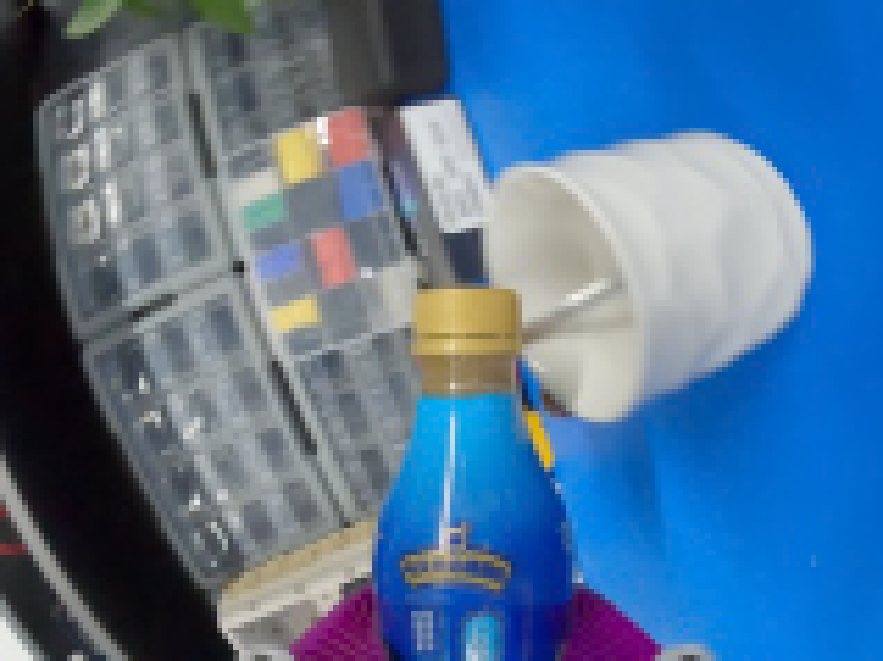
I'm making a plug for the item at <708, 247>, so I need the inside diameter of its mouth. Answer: around 7.4cm
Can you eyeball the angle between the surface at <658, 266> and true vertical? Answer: around 1°
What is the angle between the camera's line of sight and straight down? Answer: around 73°
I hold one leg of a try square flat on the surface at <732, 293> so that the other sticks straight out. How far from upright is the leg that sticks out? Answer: around 89°
